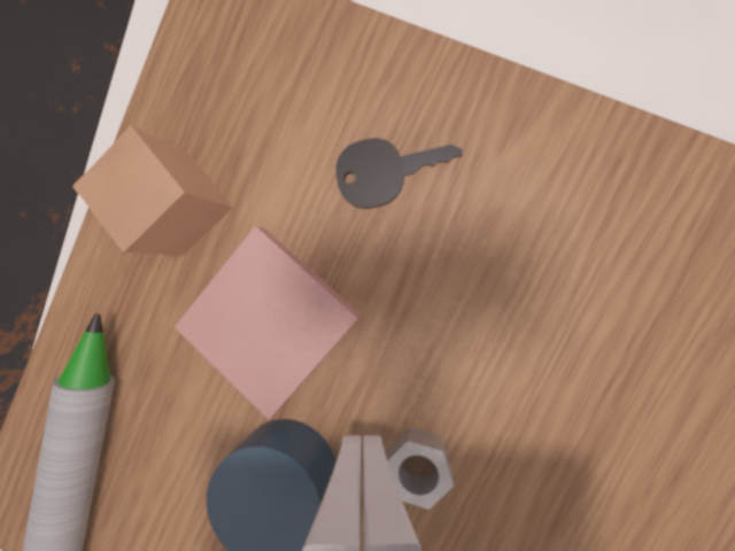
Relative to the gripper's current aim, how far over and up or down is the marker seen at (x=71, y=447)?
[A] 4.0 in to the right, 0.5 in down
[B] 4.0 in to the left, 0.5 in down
B
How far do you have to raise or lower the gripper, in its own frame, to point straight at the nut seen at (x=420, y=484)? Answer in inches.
0.7 in down
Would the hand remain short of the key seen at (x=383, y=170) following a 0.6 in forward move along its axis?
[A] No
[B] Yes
B
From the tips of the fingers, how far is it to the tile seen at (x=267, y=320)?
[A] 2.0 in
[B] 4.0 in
A
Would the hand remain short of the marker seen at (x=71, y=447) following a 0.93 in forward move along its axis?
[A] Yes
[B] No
B
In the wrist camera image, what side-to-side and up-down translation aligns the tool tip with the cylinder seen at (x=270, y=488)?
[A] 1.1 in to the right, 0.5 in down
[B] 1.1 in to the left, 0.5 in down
B
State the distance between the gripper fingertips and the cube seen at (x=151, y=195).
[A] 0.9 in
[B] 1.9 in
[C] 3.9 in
C
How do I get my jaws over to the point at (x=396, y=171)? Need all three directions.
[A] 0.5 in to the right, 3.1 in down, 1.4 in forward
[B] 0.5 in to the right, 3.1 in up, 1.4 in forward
B
